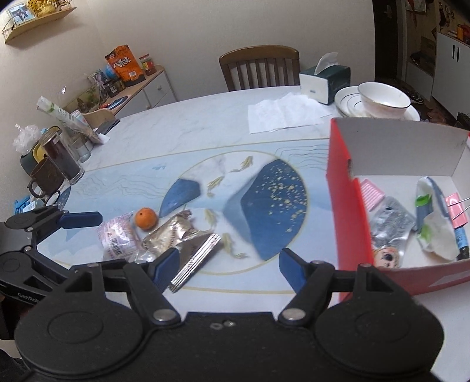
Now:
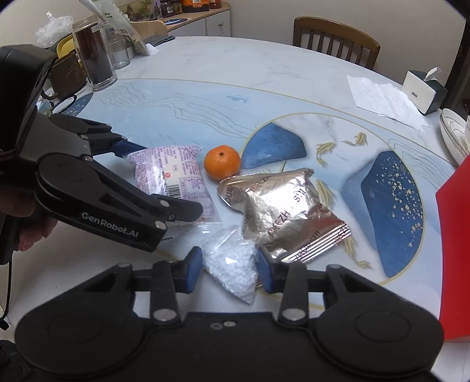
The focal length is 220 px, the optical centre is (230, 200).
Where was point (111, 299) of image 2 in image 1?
on the gripper
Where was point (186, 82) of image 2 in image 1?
[127, 164]
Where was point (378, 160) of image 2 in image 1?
[261, 173]
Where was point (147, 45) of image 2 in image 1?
[100, 136]
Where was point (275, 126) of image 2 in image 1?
[181, 180]
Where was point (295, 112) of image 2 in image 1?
[196, 163]
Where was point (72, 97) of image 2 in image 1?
[57, 193]
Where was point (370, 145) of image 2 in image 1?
[255, 164]
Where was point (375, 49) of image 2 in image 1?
[295, 56]
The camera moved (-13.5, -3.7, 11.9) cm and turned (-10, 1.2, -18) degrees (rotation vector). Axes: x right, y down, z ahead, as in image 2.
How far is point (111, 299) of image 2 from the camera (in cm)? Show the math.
In image 1: it moves with the camera, so can't triangulate
Depth ≈ 5.7 cm
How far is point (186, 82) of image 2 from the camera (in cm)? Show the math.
In image 1: (127, 164)
Lens distortion: too large to triangulate
Depth ≈ 35.8 cm
